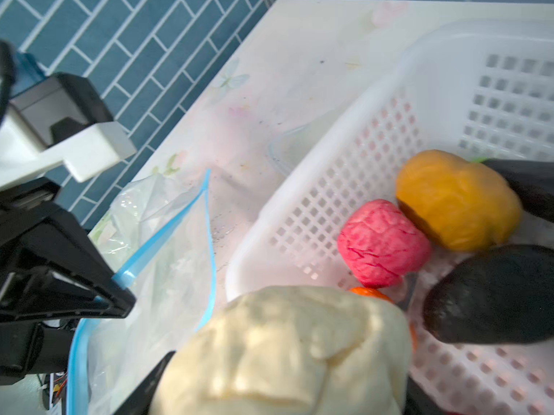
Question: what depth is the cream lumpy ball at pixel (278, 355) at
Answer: Approx. 60 mm.

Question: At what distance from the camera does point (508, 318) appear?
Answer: Approx. 144 mm.

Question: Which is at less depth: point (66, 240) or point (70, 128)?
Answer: Point (70, 128).

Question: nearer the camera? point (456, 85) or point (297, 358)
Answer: Point (297, 358).

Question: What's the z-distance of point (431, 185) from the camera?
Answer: Approx. 190 mm.

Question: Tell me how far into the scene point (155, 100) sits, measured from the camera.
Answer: Approx. 590 mm.

